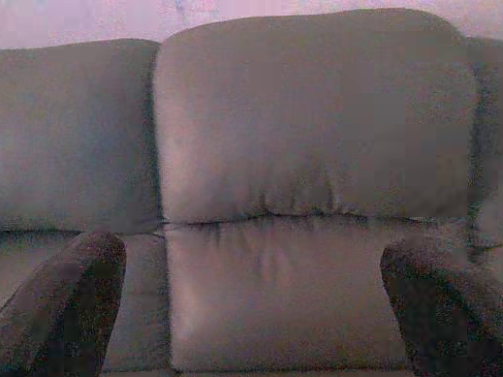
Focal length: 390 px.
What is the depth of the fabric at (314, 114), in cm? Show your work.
Physical size ≈ 52.7 cm
Edge pixels: (156, 119), (472, 111)
Size in pixels = √((472 − 156)² + (119 − 111)²) = 316 px
Distance = focal length × physical size ÷ size in pixels = 390 × 52.7 ÷ 316 = 65.0 cm
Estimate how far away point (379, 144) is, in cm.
63.4
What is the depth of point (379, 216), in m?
0.693
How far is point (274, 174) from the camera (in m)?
0.654
